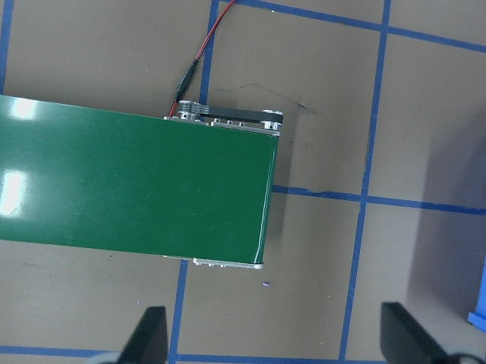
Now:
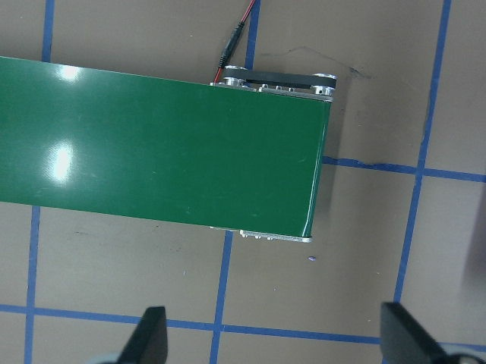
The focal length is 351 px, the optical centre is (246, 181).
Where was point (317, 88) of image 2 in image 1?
[265, 123]
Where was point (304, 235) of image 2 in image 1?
[256, 262]
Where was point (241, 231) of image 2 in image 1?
[194, 259]
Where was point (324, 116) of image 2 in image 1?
[272, 149]
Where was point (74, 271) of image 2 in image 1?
[21, 305]
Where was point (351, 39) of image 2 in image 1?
[298, 78]
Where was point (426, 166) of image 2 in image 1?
[369, 194]
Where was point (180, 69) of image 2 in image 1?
[136, 102]
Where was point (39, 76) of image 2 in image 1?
out of view
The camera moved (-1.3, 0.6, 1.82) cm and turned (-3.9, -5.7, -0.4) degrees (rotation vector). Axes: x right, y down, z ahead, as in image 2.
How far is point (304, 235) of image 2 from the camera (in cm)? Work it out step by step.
In image 1: (256, 262)
Lens distortion: small
Without the rotation = (256, 262) rotated by (3.9, 5.7, 0.4) degrees = (290, 238)
Shift in x = 290 - 304 = -14 px
Pixels from centre = 290 - 246 = 44 px
Depth = (focal length * move right - pixels from centre * move ahead) / shift = (351 * (-1.3) - 44 * 1.82) / (-14) = (-456.3 - 80.08) / (-14) = -536.38 / (-14) = 38.3 cm
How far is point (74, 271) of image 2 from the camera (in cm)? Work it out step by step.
In image 1: (21, 305)
Lens distortion: small
Without the rotation = (21, 305) rotated by (3.9, 5.7, 0.4) degrees = (71, 271)
Shift in x = 71 - 74 = -3 px, too small to triangulate
Depth by eye ~ 45.2 cm
